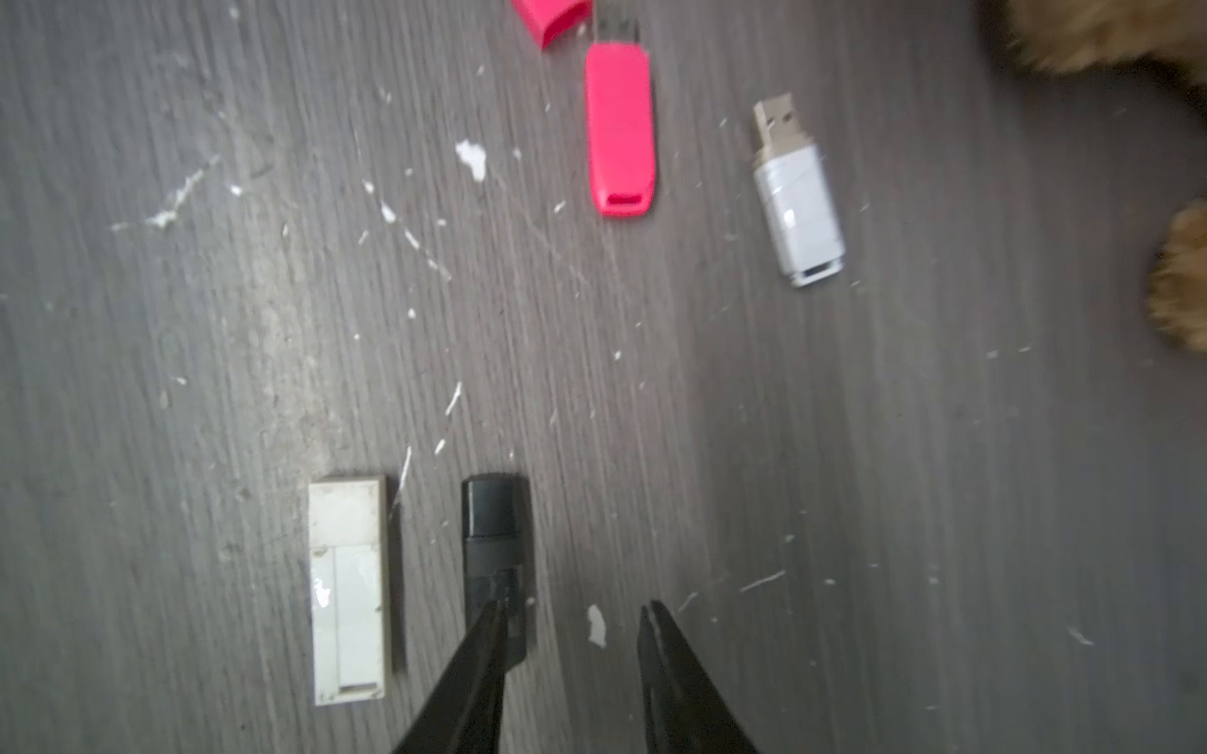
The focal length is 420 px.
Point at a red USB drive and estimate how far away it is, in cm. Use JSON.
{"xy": [622, 163], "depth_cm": 11.9}
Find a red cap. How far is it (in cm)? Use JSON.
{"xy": [542, 24], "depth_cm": 11.8}
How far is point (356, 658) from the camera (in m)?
0.112
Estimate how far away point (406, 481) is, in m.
0.120
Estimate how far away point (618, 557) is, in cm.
12.9
